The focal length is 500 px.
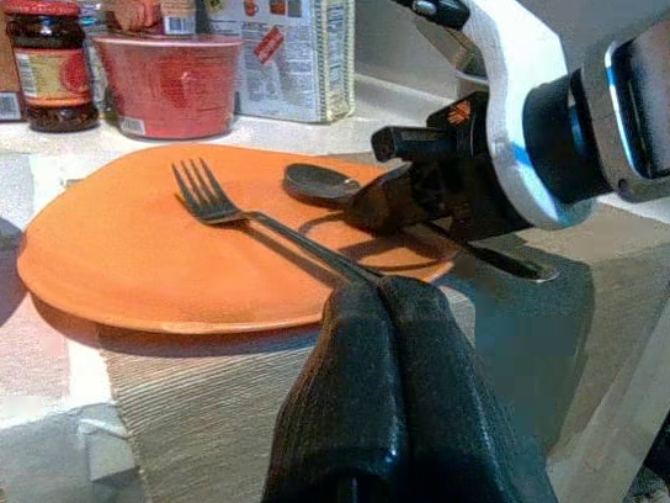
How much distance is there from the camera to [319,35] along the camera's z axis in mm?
482

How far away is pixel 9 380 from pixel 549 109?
20.0 centimetres

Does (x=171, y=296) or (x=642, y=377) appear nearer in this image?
(x=171, y=296)

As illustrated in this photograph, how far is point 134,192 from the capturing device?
0.907 ft

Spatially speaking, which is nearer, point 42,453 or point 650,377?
point 42,453

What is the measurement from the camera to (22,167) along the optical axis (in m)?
0.354

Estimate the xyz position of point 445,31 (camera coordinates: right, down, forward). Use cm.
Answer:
(4.4, -8.8, 20.1)

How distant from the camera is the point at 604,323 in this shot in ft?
1.010

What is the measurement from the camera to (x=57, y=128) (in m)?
0.445

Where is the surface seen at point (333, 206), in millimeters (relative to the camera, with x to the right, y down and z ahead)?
(-1, -26, 291)

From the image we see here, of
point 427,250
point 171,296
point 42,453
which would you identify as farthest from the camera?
point 427,250

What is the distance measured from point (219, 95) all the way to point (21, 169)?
16.9cm

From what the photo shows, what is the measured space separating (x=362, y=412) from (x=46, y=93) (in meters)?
0.475

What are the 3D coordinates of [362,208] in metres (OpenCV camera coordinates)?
(0.014, -0.022, 0.264)

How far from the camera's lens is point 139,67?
0.405 m

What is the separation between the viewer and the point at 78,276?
0.660ft

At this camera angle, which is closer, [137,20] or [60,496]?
[60,496]

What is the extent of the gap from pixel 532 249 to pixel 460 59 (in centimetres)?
11.8

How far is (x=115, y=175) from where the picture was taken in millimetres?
285

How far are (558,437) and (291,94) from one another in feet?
1.293

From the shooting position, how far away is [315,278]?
22.0 cm

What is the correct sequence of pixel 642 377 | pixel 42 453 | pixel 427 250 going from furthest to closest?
pixel 642 377
pixel 427 250
pixel 42 453

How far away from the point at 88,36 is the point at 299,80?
7.74 inches
